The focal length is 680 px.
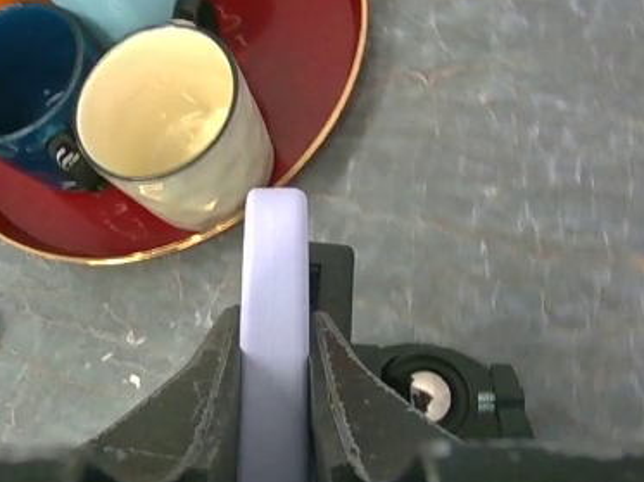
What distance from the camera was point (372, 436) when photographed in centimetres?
8.2

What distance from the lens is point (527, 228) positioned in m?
0.37

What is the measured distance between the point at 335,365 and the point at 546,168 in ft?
0.97

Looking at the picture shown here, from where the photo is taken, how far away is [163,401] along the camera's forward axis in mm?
94

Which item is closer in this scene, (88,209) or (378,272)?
(378,272)

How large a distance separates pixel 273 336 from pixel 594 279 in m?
0.28

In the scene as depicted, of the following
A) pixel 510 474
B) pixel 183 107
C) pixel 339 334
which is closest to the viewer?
pixel 510 474

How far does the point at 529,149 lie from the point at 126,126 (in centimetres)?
21.8

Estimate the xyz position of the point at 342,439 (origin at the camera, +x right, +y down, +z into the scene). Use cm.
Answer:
(0.2, 2.4, 8.1)

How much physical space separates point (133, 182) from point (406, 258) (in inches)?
5.96

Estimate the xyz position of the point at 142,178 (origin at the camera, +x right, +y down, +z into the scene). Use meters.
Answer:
(-0.086, -0.030, 0.317)

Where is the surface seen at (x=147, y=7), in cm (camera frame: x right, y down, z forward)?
(-9.8, -13.0, 37.0)

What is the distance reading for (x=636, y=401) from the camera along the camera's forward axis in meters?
0.33

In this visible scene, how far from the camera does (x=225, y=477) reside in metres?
0.09

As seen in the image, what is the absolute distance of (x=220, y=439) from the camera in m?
0.08

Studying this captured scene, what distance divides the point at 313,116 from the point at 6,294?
0.22m

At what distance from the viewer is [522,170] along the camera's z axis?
37.7 centimetres

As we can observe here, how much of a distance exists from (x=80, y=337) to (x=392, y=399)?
0.34 m

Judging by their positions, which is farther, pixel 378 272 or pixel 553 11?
pixel 553 11

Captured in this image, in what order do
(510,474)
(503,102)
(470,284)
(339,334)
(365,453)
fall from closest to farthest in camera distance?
1. (510,474)
2. (365,453)
3. (339,334)
4. (470,284)
5. (503,102)

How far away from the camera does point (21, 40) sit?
38.4cm

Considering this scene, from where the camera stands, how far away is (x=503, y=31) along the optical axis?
407mm
